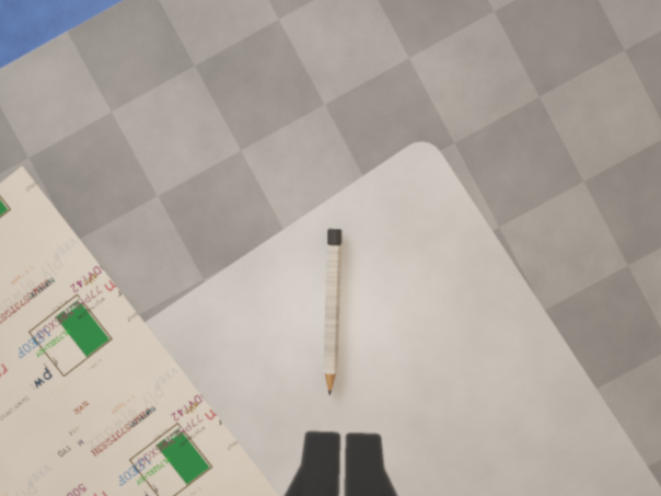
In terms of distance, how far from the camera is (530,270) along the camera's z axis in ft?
0.893

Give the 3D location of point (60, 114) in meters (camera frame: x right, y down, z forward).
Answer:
(-0.162, -0.080, 0.270)

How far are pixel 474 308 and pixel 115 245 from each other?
220mm

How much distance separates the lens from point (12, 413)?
10.83 inches

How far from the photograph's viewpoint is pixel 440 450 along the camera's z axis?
27.5cm

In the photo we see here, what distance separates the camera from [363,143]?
0.270 metres

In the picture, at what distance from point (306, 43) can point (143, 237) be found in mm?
152

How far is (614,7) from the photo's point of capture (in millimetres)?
267

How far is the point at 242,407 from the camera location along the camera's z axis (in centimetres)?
27.5

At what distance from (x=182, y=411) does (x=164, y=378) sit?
0.023 metres

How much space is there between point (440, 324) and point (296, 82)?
169mm

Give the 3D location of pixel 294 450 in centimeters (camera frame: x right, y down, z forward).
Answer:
(-2.2, 12.3, 27.6)

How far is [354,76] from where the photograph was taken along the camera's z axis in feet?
0.882

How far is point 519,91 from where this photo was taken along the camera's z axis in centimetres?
26.9
